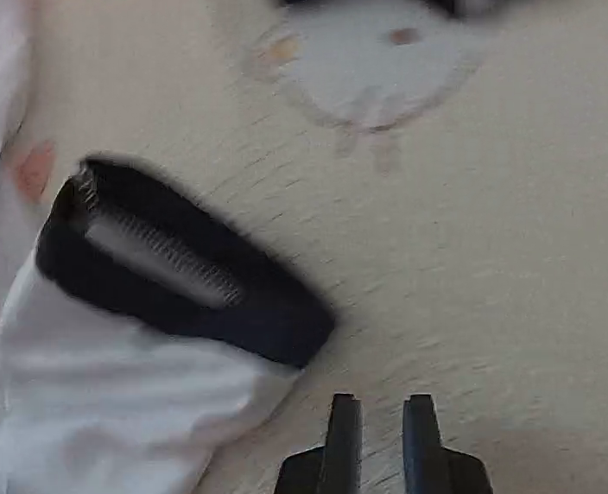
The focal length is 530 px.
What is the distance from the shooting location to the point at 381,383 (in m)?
0.152

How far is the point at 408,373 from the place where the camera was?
0.497 feet

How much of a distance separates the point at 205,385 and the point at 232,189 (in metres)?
0.074

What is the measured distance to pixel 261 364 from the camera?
0.149m

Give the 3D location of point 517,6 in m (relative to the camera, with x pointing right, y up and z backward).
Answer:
(0.086, 0.103, -0.195)

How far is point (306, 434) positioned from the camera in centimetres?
15.1

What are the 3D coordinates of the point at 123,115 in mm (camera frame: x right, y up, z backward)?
(-83, 60, -227)

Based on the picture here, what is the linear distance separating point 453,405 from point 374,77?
12.4cm

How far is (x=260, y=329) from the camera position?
147 millimetres

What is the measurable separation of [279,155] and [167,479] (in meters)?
0.119

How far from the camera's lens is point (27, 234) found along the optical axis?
21.6 centimetres

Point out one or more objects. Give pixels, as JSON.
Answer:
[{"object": "navy cuff", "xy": [186, 265]}]

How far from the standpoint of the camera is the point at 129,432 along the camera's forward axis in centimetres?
15.7

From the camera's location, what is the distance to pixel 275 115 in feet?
0.663
